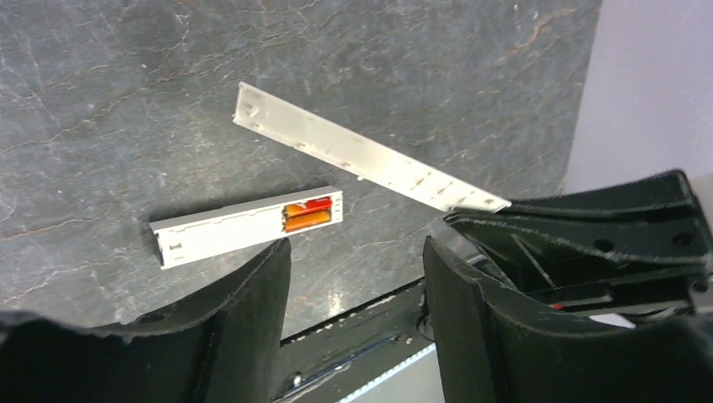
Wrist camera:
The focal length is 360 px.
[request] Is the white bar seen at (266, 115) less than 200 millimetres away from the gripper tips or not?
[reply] Yep.
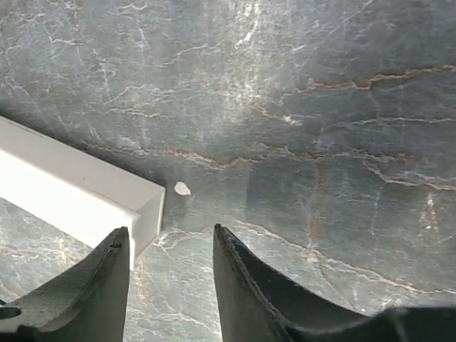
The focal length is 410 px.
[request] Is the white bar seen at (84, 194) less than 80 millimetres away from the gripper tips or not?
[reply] Yep.
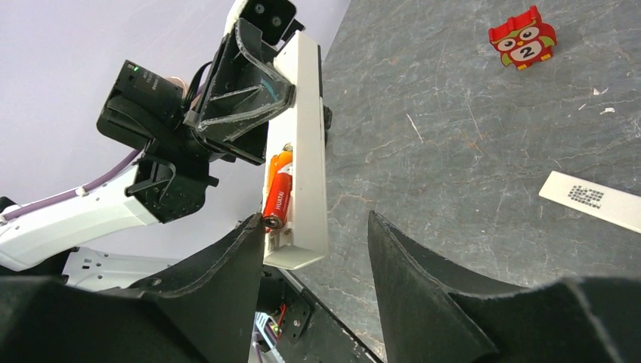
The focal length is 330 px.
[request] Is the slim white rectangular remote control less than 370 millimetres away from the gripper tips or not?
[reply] Yep.
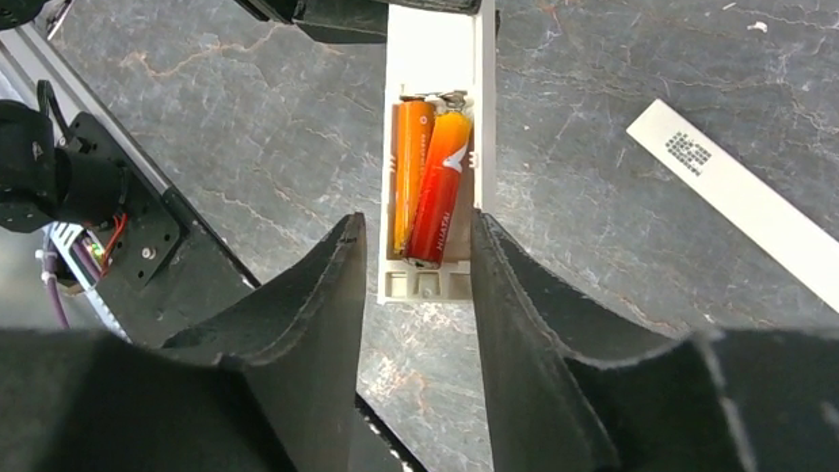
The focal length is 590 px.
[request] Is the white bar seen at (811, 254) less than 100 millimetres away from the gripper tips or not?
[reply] Nope.
